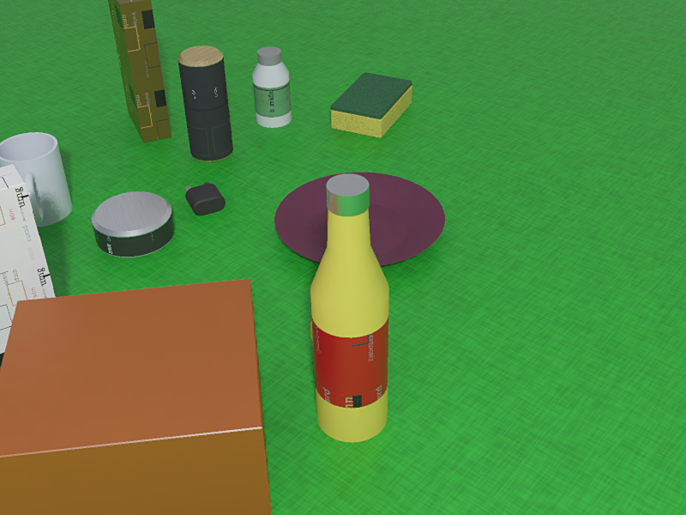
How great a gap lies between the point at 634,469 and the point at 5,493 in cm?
47.6

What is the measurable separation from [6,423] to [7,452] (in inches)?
1.12

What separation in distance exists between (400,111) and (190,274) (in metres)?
0.413

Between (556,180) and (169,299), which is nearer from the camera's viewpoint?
(169,299)

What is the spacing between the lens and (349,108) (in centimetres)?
115.7

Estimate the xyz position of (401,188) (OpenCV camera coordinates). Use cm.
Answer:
(6.7, -7.9, 103.3)

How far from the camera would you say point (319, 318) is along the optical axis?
68.5 centimetres

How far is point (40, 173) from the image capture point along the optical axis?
0.980 m

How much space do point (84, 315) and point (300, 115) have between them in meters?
0.558

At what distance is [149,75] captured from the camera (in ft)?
3.660

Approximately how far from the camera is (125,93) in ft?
3.947

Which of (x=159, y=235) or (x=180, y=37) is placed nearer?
(x=159, y=235)

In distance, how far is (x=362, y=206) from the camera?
0.634 m

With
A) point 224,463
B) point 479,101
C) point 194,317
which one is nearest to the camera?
point 224,463

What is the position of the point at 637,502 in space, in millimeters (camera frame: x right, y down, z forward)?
(226, 188, 695)

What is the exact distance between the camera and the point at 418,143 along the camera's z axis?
114.8cm

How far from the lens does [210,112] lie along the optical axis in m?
1.076
